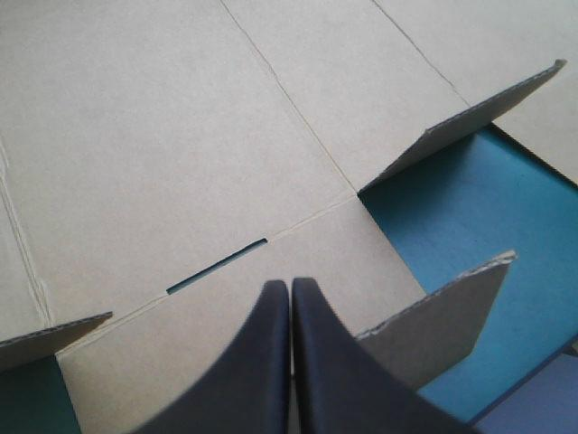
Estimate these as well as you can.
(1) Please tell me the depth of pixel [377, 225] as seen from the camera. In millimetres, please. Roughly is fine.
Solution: 248
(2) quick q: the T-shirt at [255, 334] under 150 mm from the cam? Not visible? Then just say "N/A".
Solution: N/A
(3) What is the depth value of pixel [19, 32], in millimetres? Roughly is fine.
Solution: 302
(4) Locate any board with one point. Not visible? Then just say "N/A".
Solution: [181, 136]
